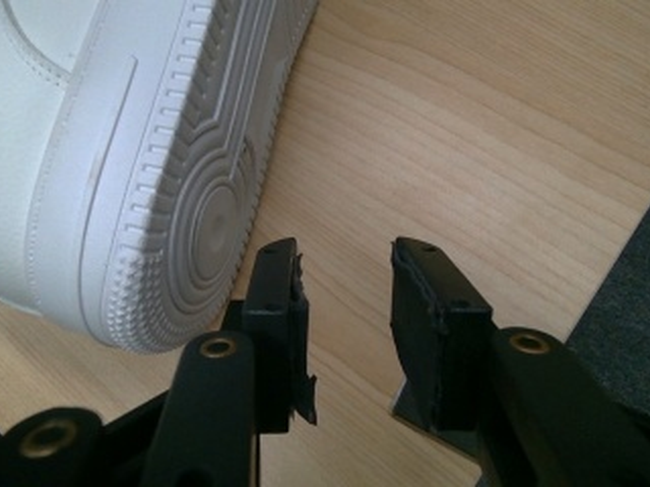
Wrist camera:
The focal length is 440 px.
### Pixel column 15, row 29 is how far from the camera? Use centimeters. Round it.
Around 12 centimeters.

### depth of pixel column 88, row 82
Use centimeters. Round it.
Estimated at 12 centimeters.

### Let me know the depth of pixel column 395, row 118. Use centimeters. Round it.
It's roughly 20 centimeters from the lens.

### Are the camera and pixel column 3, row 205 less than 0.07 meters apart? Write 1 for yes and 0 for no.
0

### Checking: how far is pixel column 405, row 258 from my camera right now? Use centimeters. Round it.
Maybe 10 centimeters.

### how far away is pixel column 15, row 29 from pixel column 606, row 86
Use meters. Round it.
It's about 0.23 meters.

